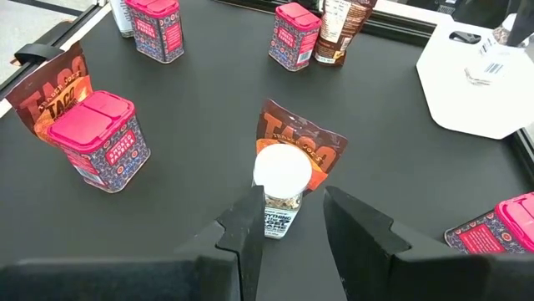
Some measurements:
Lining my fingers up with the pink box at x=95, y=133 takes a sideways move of 0.161 m to the left.
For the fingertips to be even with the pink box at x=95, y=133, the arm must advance 0.127 m.
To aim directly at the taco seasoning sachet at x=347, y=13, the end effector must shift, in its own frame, up.
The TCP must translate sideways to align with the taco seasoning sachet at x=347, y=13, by 0.110 m to the right.
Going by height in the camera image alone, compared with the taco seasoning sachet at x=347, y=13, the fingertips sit lower.
